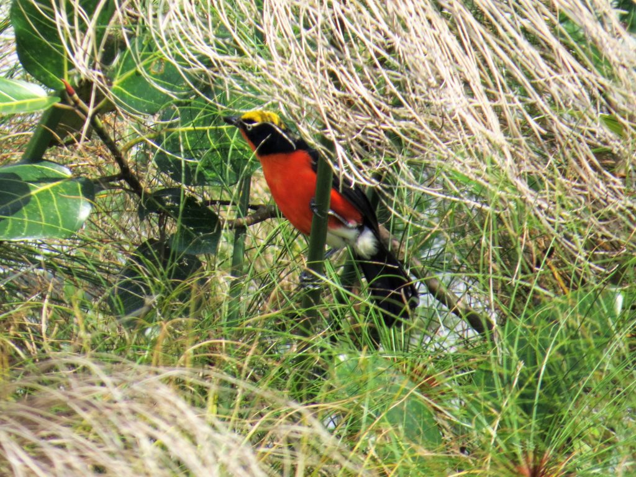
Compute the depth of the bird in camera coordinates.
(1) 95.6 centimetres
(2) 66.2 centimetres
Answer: (1) 95.6 centimetres
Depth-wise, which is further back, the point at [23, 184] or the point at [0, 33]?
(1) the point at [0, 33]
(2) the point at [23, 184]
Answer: (1) the point at [0, 33]
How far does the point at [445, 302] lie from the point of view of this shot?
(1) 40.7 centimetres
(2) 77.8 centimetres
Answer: (2) 77.8 centimetres
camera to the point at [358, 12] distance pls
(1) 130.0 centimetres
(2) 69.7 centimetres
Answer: (2) 69.7 centimetres
